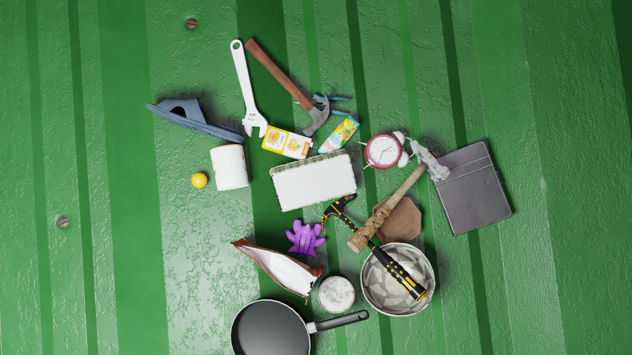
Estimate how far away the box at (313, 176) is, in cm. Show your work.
Edges: (275, 190), (353, 170)
Actual size ≈ 20.3 cm
Apparent size = √((353 - 275)² + (190 - 170)²) = 81 px
Focal length ≈ 450 px
Distance from the camera = focal length · actual size / apparent size = 450 · 20.3 / 81 = 112.8 cm
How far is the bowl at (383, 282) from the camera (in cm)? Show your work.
Edges: (360, 279), (435, 279)
Actual size ≈ 18.5 cm
Apparent size = 435 - 360 = 75 px
Distance from the camera = focal length · actual size / apparent size = 450 · 18.5 / 75 = 111.0 cm
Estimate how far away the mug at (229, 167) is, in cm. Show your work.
Edges: (225, 144), (233, 189)
Actual size ≈ 11.5 cm
Apparent size = √((233 - 225)² + (189 - 144)²) = 46 px
Distance from the camera = focal length · actual size / apparent size = 450 · 11.5 / 46 = 112.5 cm
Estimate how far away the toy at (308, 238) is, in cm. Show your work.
Edges: (287, 238), (326, 238)
Actual size ≈ 9.9 cm
Apparent size = 326 - 287 = 39 px
Distance from the camera = focal length · actual size / apparent size = 450 · 9.9 / 39 = 114.2 cm
